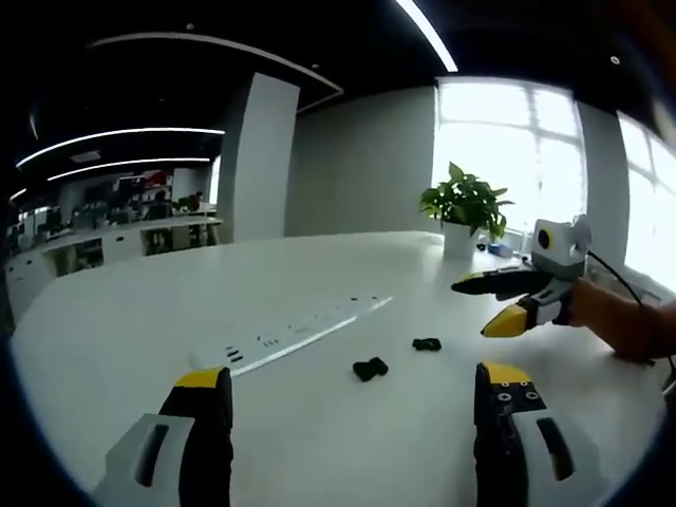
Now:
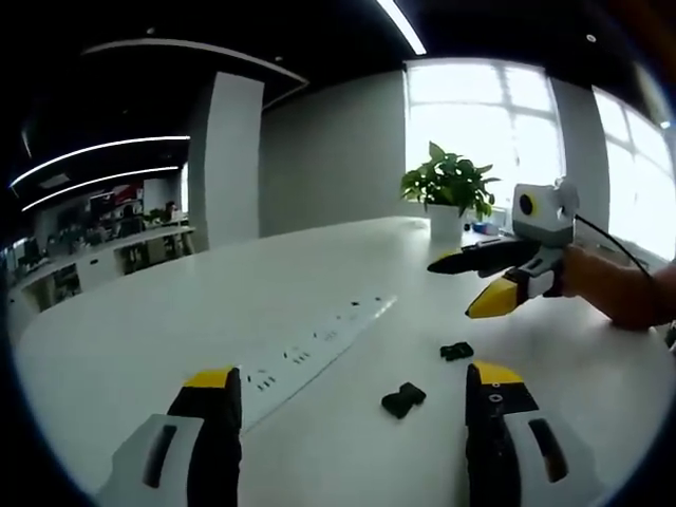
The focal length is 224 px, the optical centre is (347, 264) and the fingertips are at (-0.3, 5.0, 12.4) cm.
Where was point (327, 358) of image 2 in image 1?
[322, 332]
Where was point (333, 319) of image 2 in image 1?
[333, 308]
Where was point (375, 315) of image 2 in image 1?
[370, 308]
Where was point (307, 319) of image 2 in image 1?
[311, 309]
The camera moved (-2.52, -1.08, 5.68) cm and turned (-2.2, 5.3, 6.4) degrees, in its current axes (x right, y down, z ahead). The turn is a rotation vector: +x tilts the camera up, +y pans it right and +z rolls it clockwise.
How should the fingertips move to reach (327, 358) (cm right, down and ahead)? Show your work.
Same point in image 1: (322, 332)
Lens distortion: too large to triangulate
Estimated depth ≈ 18.7 cm
Right of the camera ≈ -1.8 cm
Down from the camera ≈ 8.3 cm
Offset = (right, down, depth) − fingertips = (-1.8, 8.3, 18.7) − (-0.3, 5.0, 12.4) = (-1.5, 3.3, 6.3) cm
Would closing now pinch that exact spot? no
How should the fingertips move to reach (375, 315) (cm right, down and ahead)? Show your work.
Same point in image 1: (370, 308)
Lens distortion: small
Without the rotation = (370, 308) rotated by (2.2, -5.3, -6.4) degrees = (353, 297)
Disparity in x = 353 − 375 = -22 px
Pixels from centre = 353 − 347 = 6 px
Depth = (focal length × move right − pixels from centre × move ahead) / disparity = (224 × (-2.52) − 6 × 5.68) / (-22) = (-564.48 − 34.08) / (-22) = -598.56 / (-22) = 27.2 cm
Right of the camera = (x − centre x) × depth / focal length = (375 − 347) × 27.2 / 224 = 3.4 cm
Down from the camera = (y − centre y) × depth / focal length = (315 − 264) × 27.2 / 224 = 6.2 cm
Offset = (right, down, depth) − fingertips = (3.4, 6.2, 27.2) − (-0.3, 5.0, 12.4) = (3.7, 1.2, 14.8) cm
Would closing now pinch that exact spot? no
